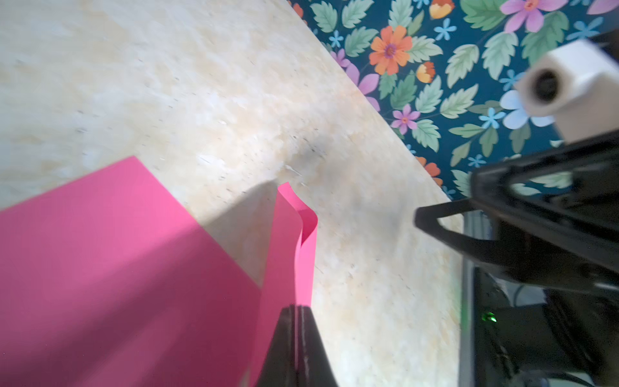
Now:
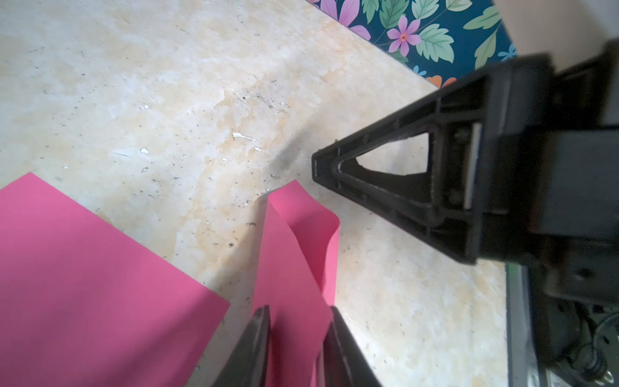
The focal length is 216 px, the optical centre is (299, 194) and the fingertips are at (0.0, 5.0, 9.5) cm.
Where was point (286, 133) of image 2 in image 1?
[323, 177]
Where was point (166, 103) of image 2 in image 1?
[238, 124]
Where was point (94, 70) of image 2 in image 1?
[185, 77]
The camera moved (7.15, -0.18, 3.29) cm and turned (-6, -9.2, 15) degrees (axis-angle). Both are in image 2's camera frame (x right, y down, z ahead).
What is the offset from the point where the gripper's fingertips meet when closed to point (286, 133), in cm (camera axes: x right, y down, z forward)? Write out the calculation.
Same point in image 1: (323, 177)
Lens distortion: small
Corrected for the turn = (323, 177) rotated by (6, 9.2, -15) degrees = (351, 143)
Disparity in x = 351 - 286 = 65 px
Pixels from centre = 351 - 299 = 52 px
Depth = (focal length × move right - pixels from centre × move ahead) / disparity = (216 × 7.15 - 52 × 3.29) / 65 = (1544.4 - 171.08) / 65 = 1373.32 / 65 = 21.1 cm
Right of the camera ≈ -1.2 cm
Down from the camera ≈ -5.5 cm
Offset = (right, down, depth) - fingertips = (-1.2, -5.5, 21.1) - (0.0, 5.0, 9.5) = (-1.2, -10.5, 11.6) cm
Would closing now pinch that exact spot? no
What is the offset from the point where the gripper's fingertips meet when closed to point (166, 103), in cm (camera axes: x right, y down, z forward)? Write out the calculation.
Same point in image 1: (238, 124)
Lens distortion: small
Corrected for the turn = (238, 124) rotated by (6, 9.2, -15) degrees = (254, 115)
Disparity in x = 254 - 166 = 88 px
Pixels from centre = 254 - 299 = -45 px
Depth = (focal length × move right - pixels from centre × move ahead) / disparity = (216 × 7.15 - (-45) × 3.29) / 88 = (1544.4 - (-148.05)) / 88 = 1692.45 / 88 = 19.2 cm
Right of the camera ≈ -11.8 cm
Down from the camera ≈ -7.6 cm
Offset = (right, down, depth) - fingertips = (-11.8, -7.6, 19.2) - (0.0, 5.0, 9.5) = (-11.8, -12.6, 9.7) cm
Would closing now pinch that exact spot? no
